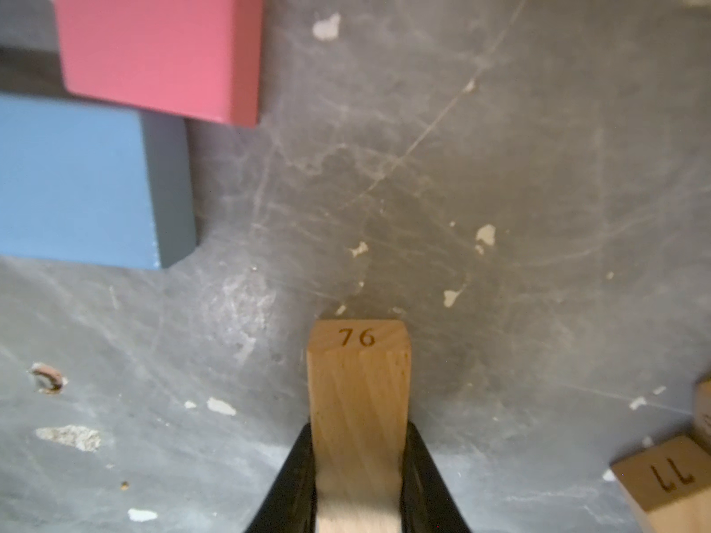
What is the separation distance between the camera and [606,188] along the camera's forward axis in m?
0.070

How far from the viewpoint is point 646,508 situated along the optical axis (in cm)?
8.9

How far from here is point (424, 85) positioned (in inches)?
2.47

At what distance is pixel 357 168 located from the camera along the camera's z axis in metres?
0.068

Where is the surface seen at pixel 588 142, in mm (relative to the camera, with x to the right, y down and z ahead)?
(51, -25, 67)

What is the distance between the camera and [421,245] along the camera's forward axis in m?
0.074

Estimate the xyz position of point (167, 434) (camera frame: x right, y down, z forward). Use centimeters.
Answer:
(-5.9, 4.9, 9.3)

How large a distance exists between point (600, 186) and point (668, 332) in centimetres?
4.7

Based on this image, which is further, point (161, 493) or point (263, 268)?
point (161, 493)

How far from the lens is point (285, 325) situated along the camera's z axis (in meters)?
0.081

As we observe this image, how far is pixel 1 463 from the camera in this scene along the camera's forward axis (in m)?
0.097

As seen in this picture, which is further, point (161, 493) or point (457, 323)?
point (161, 493)

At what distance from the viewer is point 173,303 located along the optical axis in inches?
3.08

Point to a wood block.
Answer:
(357,378)

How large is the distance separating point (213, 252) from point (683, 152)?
0.110 m

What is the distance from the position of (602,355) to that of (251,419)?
0.104 m

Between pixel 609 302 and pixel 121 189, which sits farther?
pixel 609 302

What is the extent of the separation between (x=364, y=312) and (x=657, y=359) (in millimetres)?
85
